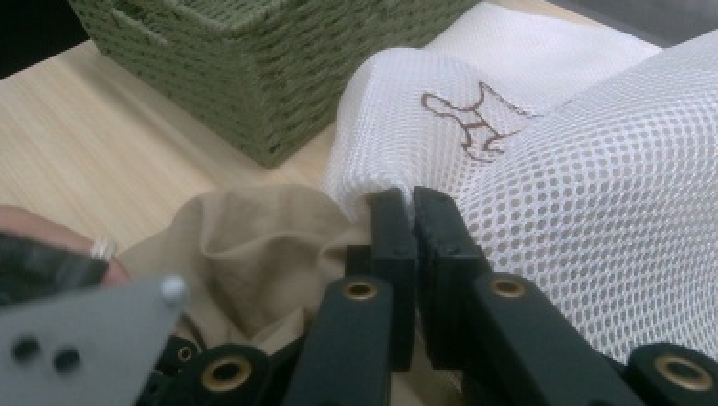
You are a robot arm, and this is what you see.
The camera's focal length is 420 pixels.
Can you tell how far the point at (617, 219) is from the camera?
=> 12.8 centimetres
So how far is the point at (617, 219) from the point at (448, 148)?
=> 6.5 centimetres
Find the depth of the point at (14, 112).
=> 36.0 centimetres
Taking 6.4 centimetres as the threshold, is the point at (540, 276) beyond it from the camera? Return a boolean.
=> true
